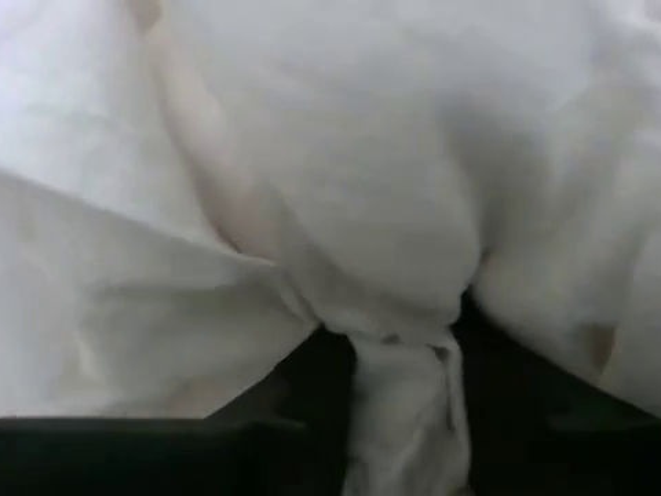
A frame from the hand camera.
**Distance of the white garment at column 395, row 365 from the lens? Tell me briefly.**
Along the camera's viewing axis, the white garment at column 395, row 365 is 8.9 cm out.

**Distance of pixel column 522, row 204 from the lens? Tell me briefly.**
Along the camera's viewing axis, pixel column 522, row 204 is 9.0 cm out.

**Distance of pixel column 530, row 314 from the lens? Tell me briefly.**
Along the camera's viewing axis, pixel column 530, row 314 is 8.7 cm out.

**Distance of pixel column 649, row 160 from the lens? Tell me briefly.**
Along the camera's viewing axis, pixel column 649, row 160 is 8.2 cm out.

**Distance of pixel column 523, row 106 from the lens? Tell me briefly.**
Along the camera's viewing axis, pixel column 523, row 106 is 8.8 cm out.

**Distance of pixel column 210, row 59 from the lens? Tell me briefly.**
Along the camera's viewing axis, pixel column 210, row 59 is 9.8 cm out.

